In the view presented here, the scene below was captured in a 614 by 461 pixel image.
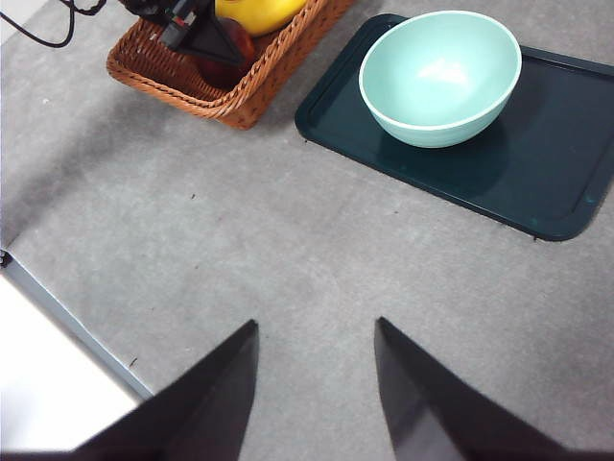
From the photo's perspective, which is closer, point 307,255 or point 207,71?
point 307,255

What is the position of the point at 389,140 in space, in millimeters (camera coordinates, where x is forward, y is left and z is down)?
(386, -66, -79)

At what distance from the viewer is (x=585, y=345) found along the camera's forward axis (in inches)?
10.92

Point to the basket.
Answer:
[153, 77]

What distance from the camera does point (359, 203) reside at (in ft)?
1.210

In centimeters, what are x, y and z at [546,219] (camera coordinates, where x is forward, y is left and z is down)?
(31.5, -16.8, -0.7)

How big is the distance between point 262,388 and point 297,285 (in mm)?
81

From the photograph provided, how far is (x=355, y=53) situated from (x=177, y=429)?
0.434 m

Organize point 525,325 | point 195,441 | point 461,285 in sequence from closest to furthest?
1. point 195,441
2. point 525,325
3. point 461,285

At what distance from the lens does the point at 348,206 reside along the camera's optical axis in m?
0.370

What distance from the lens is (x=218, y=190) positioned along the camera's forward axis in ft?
1.366

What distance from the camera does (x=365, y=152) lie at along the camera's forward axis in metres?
0.385

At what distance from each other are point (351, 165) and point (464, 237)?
118mm

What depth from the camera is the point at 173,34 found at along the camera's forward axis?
1.188 ft

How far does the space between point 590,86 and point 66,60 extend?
61.8 centimetres

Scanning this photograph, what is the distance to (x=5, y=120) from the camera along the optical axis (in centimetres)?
56.7

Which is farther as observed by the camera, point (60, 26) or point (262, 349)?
point (60, 26)

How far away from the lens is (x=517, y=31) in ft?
1.328
